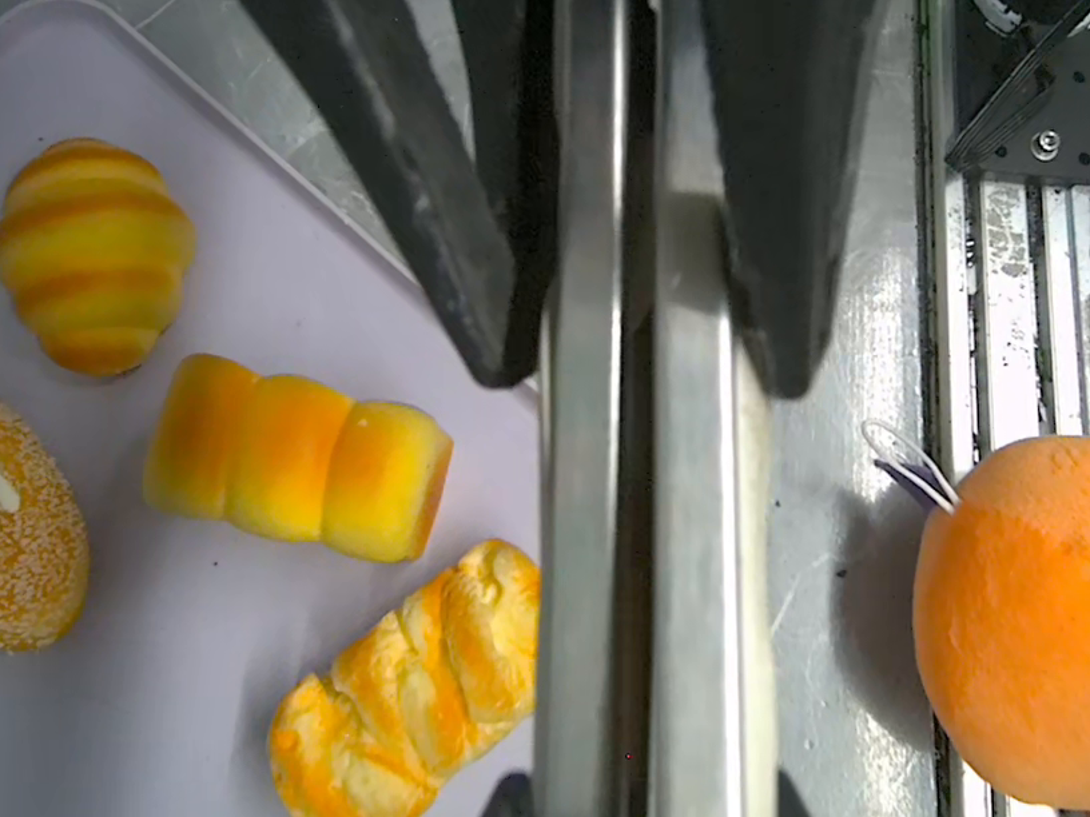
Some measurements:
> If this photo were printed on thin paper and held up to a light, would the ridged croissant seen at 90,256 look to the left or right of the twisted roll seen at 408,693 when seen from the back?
right
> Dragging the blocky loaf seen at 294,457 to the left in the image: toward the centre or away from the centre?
away from the centre
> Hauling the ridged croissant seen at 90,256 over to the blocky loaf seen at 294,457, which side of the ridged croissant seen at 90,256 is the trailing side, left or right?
left
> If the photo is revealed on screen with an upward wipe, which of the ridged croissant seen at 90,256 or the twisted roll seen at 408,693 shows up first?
the twisted roll
